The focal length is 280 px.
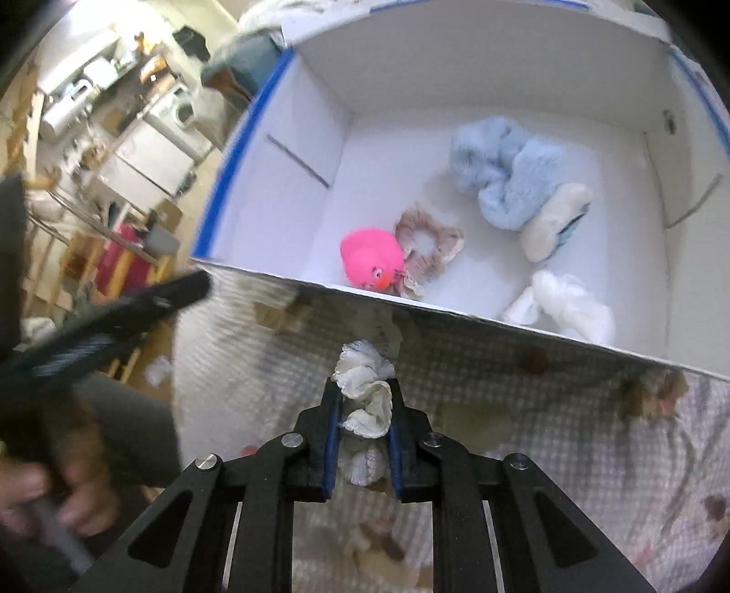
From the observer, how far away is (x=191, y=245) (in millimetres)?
1474

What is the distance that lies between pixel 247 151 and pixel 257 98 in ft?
0.170

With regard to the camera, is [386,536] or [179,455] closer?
[386,536]

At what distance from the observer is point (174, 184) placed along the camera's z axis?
193.0 centimetres

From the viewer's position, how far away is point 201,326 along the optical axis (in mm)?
304

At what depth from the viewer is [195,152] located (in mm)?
2026

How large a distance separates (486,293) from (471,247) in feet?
0.122

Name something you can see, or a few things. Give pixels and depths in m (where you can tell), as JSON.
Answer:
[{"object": "white box", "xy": [481, 315]}, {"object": "beige scrunchie", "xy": [429, 249], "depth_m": 0.205}, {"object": "pink toy", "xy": [372, 262], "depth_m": 0.178}, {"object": "white knotted cloth", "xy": [564, 308], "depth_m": 0.137}, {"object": "cream scrunchie", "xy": [367, 402], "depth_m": 0.101}]

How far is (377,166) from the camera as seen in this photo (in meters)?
0.244

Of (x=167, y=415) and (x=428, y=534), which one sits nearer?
(x=428, y=534)

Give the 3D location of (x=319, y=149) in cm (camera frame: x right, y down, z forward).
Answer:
(-4.3, -16.3, 23.7)

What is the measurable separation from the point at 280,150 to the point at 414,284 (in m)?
0.157

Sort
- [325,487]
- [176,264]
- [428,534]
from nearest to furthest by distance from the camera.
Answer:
[325,487] < [428,534] < [176,264]

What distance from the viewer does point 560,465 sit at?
11.9 centimetres

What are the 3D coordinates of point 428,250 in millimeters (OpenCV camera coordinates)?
(50, -50, 205)

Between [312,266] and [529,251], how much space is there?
0.613 ft

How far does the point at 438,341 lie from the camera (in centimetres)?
18.9

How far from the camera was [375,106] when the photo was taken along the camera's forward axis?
0.808 ft
